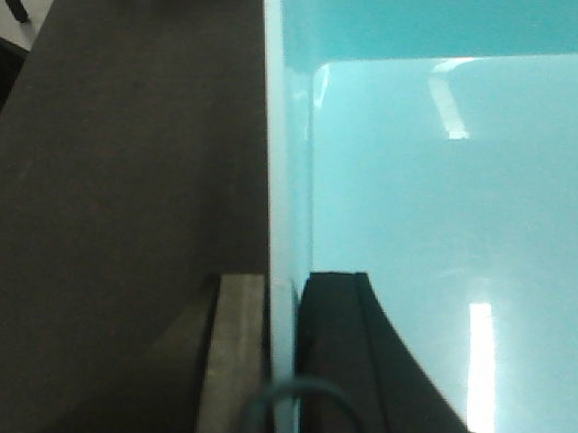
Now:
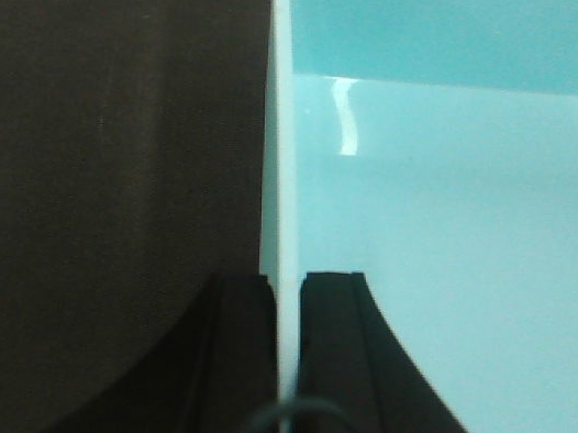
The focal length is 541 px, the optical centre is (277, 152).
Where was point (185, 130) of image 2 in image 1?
[245, 240]
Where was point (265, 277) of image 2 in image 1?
on the gripper
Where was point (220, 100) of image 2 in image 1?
hidden
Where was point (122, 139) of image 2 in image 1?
[201, 248]
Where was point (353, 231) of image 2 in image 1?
hidden
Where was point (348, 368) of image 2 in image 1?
on the gripper
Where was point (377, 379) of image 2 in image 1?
on the gripper
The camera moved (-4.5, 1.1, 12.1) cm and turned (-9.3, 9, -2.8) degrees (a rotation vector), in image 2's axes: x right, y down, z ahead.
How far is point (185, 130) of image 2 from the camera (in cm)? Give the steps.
Match in image 1: (245, 240)
Lens distortion: small
Without the rotation = (245, 240) rotated by (9.3, -9, 2.8) degrees = (157, 148)
Disparity in x = 157 - 185 = -28 px
Pixels from centre = 157 - 277 = -120 px
Depth = (focal length * move right - pixels from centre * move ahead) / disparity = (541 * (-4.5) - (-120) * 12.1) / (-28) = (-2434.5 - (-1452)) / (-28) = -982.5 / (-28) = 35.1 cm
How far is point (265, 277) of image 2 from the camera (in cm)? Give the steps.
Match in image 1: it moves with the camera, so can't triangulate
Estimated depth ≈ 10.7 cm
